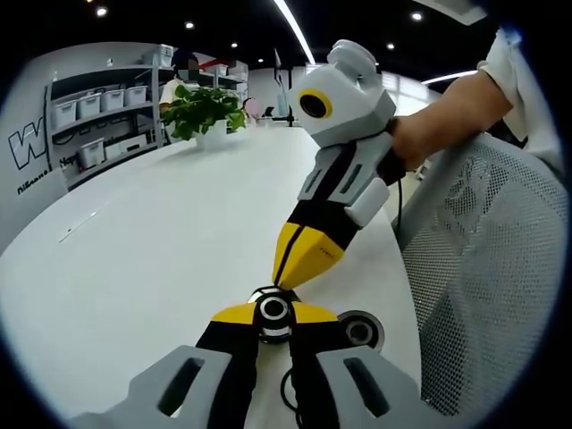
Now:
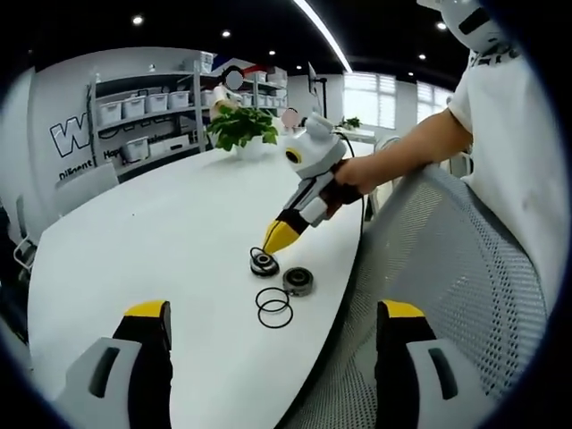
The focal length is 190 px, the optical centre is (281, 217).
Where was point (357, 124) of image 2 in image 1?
hidden
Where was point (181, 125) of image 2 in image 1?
[139, 124]
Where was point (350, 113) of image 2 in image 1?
hidden
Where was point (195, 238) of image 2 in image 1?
[140, 265]
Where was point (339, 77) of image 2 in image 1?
[301, 69]
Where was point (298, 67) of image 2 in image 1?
[260, 60]
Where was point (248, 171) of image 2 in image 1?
[211, 160]
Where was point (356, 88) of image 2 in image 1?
hidden
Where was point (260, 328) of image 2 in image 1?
out of view
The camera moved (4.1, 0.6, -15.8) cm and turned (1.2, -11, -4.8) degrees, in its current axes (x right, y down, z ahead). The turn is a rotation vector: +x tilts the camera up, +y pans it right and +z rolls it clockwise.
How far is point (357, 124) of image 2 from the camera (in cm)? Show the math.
Same point in image 1: hidden, so can't triangulate
Estimated depth ≈ 377.5 cm
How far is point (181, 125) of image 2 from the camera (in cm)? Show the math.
Same point in image 1: (139, 124)
Lens distortion: too large to triangulate
Estimated depth ≈ 241.6 cm
